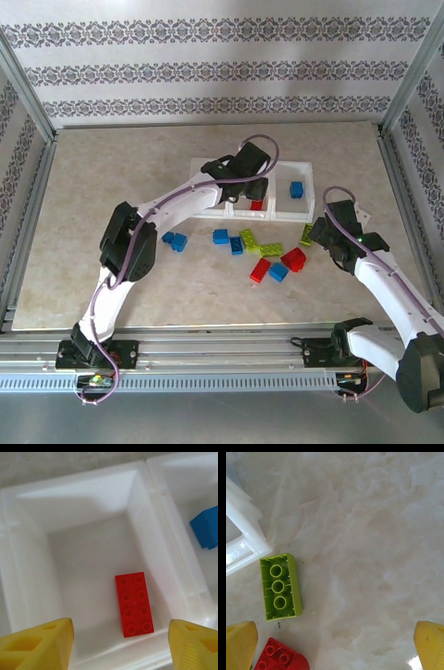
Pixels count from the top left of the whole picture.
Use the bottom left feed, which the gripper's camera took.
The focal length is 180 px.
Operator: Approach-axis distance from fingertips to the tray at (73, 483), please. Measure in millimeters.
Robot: 87 millimeters ahead.
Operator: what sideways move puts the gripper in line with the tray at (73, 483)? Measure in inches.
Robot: Maybe 1.5 inches to the left.
